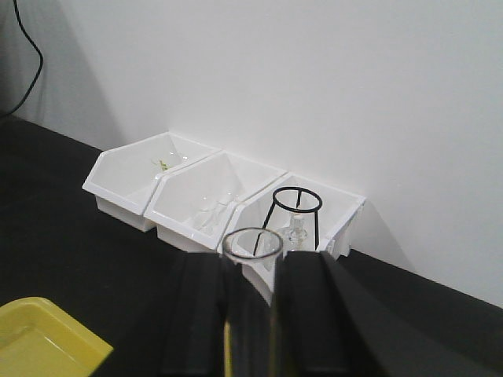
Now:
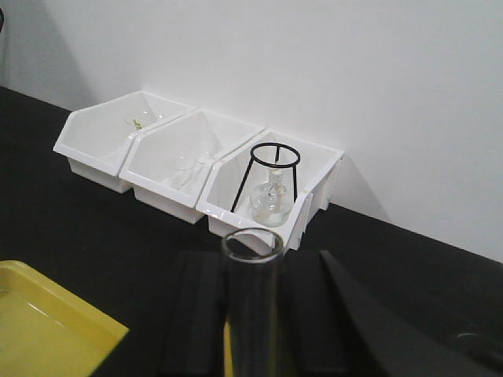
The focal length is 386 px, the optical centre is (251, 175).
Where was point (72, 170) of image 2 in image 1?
[99, 208]
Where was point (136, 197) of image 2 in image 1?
[159, 237]
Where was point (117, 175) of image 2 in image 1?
[142, 214]
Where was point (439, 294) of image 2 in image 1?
[466, 351]
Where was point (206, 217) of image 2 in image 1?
hidden
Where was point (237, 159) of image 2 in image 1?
[259, 201]
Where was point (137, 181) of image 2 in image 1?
[160, 220]
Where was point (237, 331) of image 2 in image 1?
on the gripper
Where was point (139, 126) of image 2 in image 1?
[165, 167]
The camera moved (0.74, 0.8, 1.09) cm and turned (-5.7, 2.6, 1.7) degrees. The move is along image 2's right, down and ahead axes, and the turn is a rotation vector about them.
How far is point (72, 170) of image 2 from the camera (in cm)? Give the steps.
In image 1: (99, 208)
Lens distortion: small
Without the rotation = (99, 208) rotated by (5.7, -2.6, -1.7) degrees = (80, 175)
Parallax in x = 80 − 72 = 8 px, too small to triangulate
Depth ≈ 75.3 cm
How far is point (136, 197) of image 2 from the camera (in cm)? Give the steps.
In image 1: (159, 237)
Lens distortion: small
Without the rotation = (159, 237) rotated by (5.7, -2.6, -1.7) degrees = (143, 202)
Parallax in x = 143 − 136 = 7 px, too small to triangulate
Depth ≈ 69.4 cm
